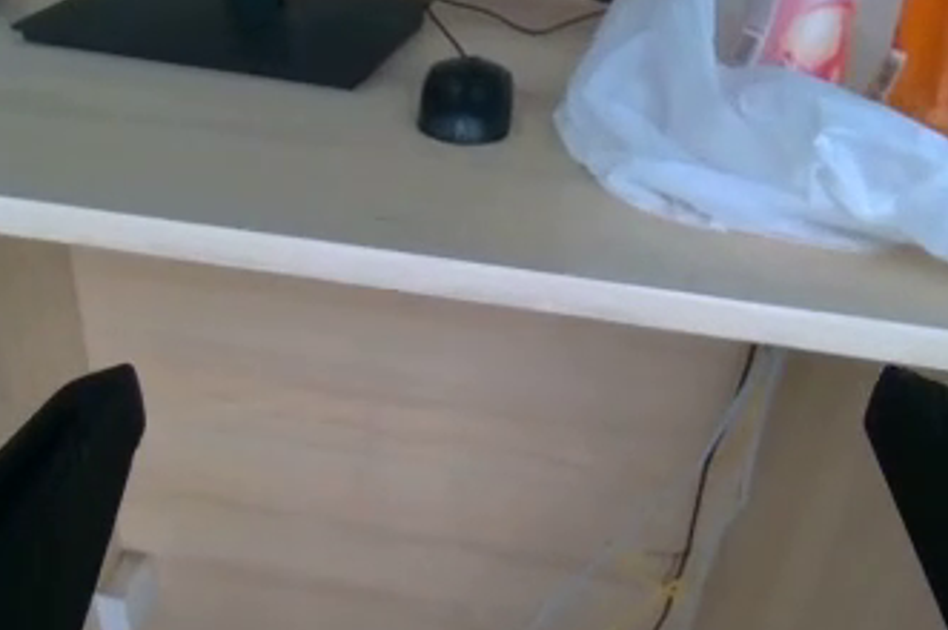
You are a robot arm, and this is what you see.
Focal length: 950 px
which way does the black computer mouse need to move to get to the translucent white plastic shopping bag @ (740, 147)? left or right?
right
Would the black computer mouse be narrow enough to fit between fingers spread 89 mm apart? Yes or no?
yes
